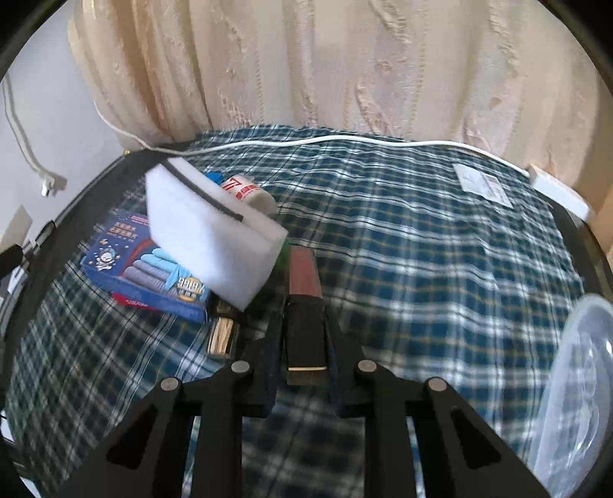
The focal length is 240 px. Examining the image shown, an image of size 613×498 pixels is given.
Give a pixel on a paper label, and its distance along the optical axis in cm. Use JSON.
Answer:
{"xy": [482, 186], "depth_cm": 24.4}

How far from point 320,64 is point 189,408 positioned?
15.61 inches

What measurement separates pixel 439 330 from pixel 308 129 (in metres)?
0.380

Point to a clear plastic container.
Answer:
(575, 383)

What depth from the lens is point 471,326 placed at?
0.431 feet

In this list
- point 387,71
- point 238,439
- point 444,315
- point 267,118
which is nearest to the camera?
point 238,439

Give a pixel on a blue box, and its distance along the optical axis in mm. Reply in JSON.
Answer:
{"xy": [145, 264], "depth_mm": 134}

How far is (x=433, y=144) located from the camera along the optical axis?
29.8 cm

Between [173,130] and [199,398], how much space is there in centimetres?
60.0

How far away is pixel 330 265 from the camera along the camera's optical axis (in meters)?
0.185

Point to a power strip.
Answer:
(559, 191)

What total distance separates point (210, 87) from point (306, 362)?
0.487 metres

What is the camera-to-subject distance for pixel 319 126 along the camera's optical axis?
36.3cm

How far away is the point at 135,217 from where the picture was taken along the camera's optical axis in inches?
6.10

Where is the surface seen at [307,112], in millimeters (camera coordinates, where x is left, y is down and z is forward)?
(-9, -255, 347)

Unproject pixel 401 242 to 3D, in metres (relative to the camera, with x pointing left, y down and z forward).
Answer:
(-0.086, -0.017, 0.192)

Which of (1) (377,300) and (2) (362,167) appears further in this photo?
(2) (362,167)

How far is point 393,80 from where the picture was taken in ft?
0.812

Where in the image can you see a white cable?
(345, 138)

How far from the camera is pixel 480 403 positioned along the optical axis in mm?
95

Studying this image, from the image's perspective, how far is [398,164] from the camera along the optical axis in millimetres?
288
